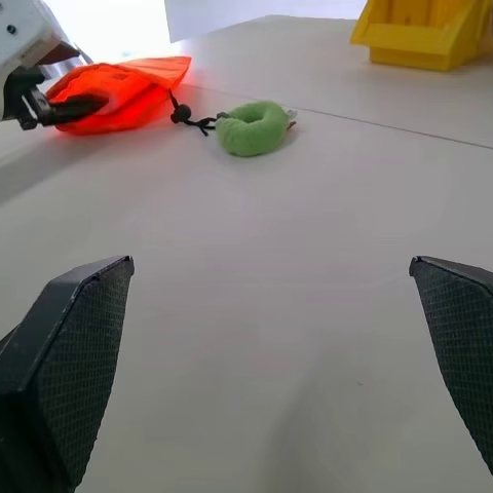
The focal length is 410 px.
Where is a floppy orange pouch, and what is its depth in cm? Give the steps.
Location: (136, 86)
Opposite edges: (117, 65), (124, 130)
Apparent size = √((124 - 117)² + (130 - 65)²) = 65 px
True size ≈ 6.4 cm
Depth = focal length · true size / apparent size = 410 · 6.4 / 65 = 40.4 cm
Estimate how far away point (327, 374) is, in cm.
14.9
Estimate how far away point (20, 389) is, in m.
0.055
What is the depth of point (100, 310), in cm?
8.0
